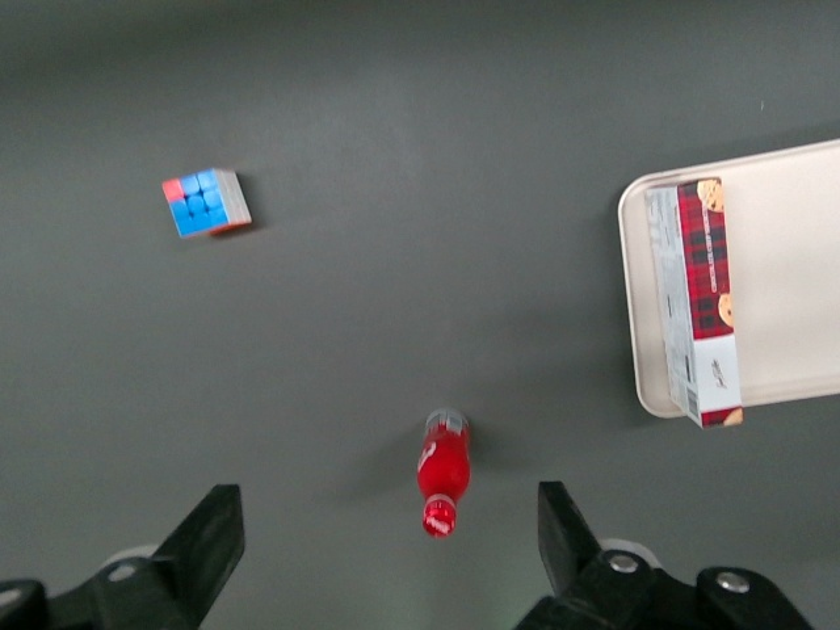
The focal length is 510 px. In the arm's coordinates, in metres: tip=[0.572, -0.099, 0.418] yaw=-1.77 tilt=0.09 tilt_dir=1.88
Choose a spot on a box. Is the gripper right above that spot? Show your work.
Box: at (698, 303)
Where the gripper would land: (439, 291)
Offset right in the image ~ 0.243 m
Offset up in the image ~ 0.000 m
Image right, in the arm's axes = (cos(yaw), sin(yaw)) = (cos(-1.77), sin(-1.77)) = (-0.198, -0.980)
Image up, in the arm's axes = (-sin(yaw), cos(yaw)) = (0.980, -0.198)
Move = offset right * image right + offset up * image up = 0.243 * (-0.198, -0.980) + 0.000 * (0.980, -0.198) = (-0.048, -0.238) m
Goal = tip + move = (0.572, -0.099) + (-0.048, -0.238) = (0.524, -0.337) m
Length of the move = sqrt((-0.048)**2 + (-0.238)**2) = 0.243 m
Lined up (within 0.02 m)? 0.243 >= 0.02, so no
